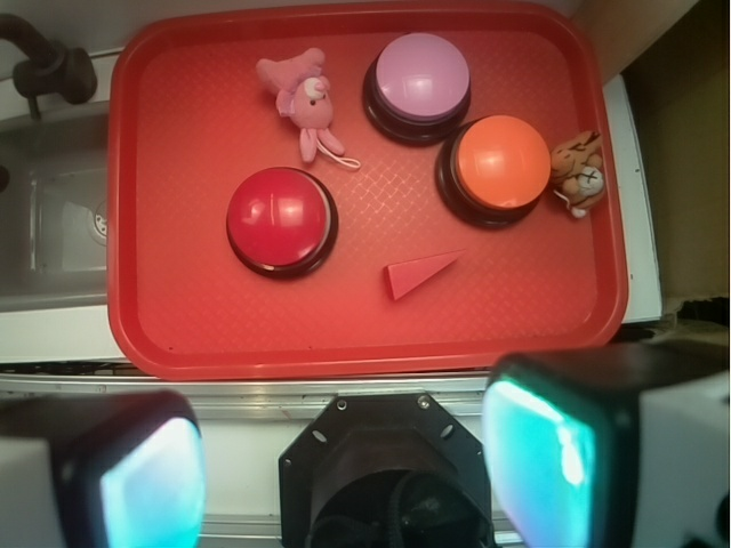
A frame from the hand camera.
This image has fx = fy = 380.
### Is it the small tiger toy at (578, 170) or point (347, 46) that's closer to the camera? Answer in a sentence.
The small tiger toy at (578, 170) is nearer the lens.

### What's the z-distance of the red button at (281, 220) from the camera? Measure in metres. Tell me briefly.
Depth: 0.271 m.

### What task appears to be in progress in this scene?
The gripper appears to be positioned to manipulate the objects on the tray, although the specific task is not evident.

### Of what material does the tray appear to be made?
The tray appears to be made of textured plastic.

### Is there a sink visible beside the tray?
Yes, at the left.

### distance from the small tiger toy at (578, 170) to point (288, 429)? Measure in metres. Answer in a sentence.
It comes to 0.297 m.

